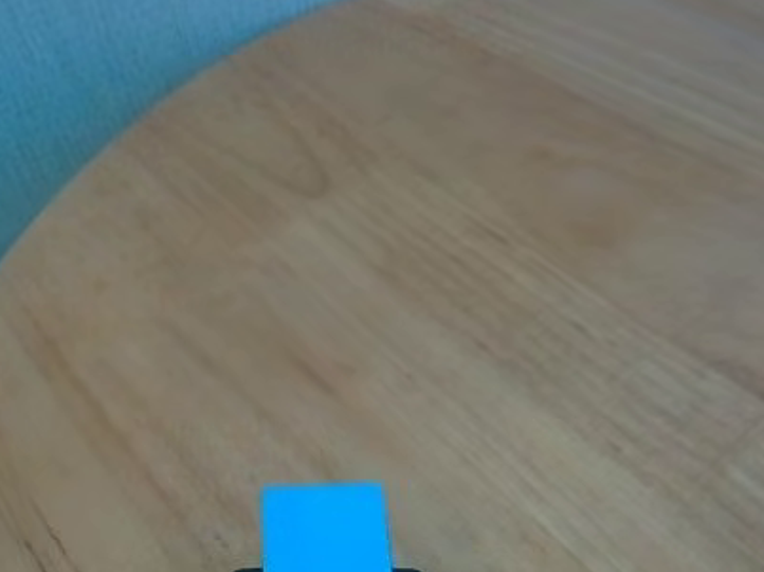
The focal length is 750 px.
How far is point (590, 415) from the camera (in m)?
0.221
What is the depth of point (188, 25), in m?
0.355
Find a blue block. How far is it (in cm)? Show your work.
Pixel: (325, 538)
Opposite edges: (265, 565), (392, 560)
Span in pixels = √((392 - 265)² + (565 - 560)²) = 127 px
True span ≈ 2.8 cm
Distance = focal length × true span / span in pixels = 750 × 2.8 / 127 = 16.5 cm
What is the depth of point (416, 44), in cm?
34.0
